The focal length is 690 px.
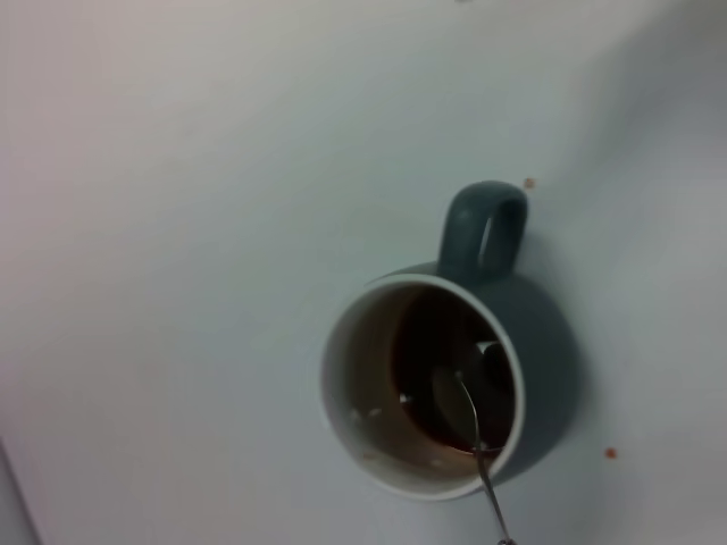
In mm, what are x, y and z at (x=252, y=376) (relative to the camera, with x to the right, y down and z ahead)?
(-56, 54, 373)

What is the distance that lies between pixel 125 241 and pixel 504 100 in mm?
234

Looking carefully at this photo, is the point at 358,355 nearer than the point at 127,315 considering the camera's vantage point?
Yes

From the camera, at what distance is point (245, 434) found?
37.5cm

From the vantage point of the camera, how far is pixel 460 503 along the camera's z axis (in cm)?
32.2

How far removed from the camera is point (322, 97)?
1.154 ft

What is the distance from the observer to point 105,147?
1.371ft

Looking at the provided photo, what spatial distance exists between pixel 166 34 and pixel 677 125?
274mm

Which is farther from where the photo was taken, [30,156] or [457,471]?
[30,156]

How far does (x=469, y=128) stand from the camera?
31.8 centimetres

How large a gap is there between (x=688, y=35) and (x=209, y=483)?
1.046ft

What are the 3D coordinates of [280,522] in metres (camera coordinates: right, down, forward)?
(-0.040, 0.130, 0.365)

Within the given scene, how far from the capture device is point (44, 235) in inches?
17.37

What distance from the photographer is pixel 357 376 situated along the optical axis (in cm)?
28.7

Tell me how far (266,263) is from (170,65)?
12.9 cm

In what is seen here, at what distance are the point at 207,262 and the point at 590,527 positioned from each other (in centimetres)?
23.3

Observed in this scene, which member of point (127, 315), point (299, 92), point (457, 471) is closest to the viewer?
point (457, 471)

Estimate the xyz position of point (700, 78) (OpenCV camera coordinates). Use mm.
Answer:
(136, -78, 276)

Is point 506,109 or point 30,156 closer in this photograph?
point 506,109

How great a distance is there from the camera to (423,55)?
1.075 ft

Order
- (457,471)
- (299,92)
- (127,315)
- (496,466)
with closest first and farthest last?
(496,466), (457,471), (299,92), (127,315)

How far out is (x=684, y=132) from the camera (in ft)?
0.913

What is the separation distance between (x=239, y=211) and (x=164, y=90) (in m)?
0.087
